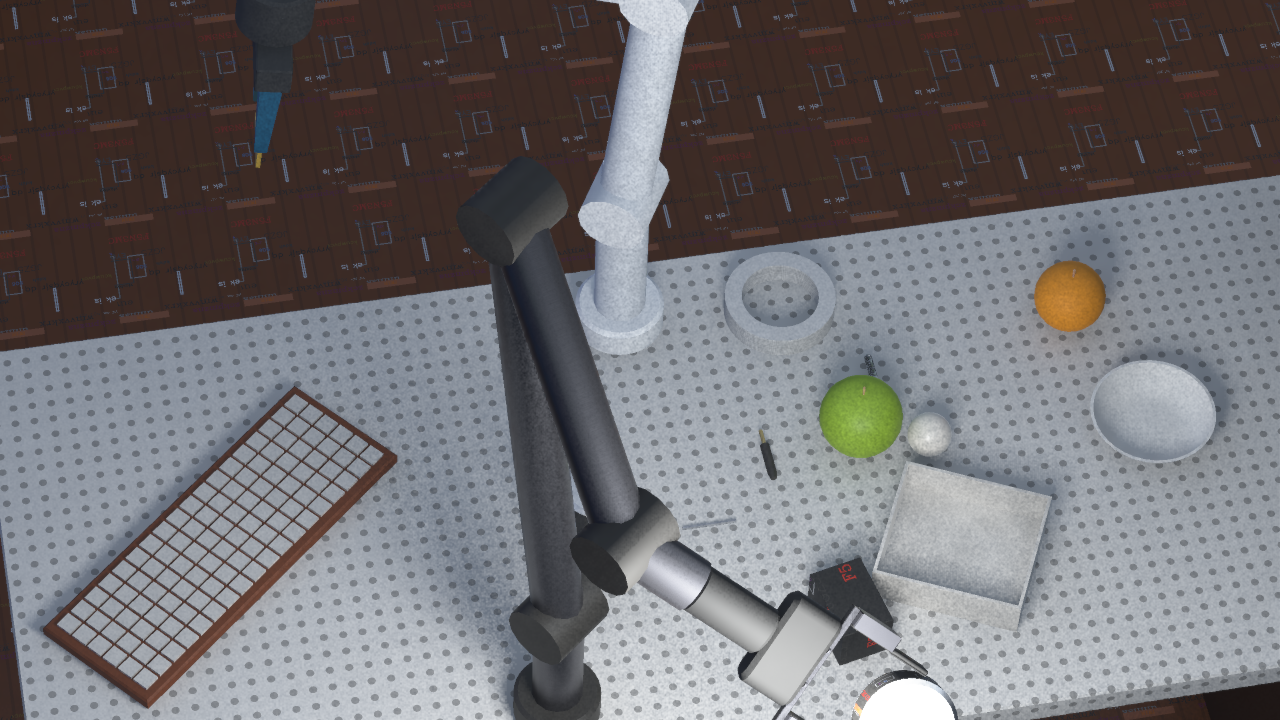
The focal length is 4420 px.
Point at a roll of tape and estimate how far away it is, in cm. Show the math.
Position in the image: (774, 335)
Edge pixels: (724, 303), (834, 303)
Size in the image = 834 - 724 = 110 px
Actual size ≈ 10.8 cm
Distance from the camera = focal length · actual size / size in the image = 4420 · 10.8 / 110 = 434.0 cm
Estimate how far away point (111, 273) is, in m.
5.548
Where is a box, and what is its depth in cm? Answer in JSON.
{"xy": [838, 599], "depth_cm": 410.9}
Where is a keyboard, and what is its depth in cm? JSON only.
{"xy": [220, 547], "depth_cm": 416.5}
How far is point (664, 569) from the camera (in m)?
3.577
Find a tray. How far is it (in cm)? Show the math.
Position in the image: (961, 546)
Edge pixels: (886, 527), (1035, 564)
Size in the image = √((1035 - 886)² + (564 - 527)²) = 154 px
Actual size ≈ 14.5 cm
Distance from the camera = focal length · actual size / size in the image = 4420 · 14.5 / 154 = 416.2 cm
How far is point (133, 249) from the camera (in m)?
5.572
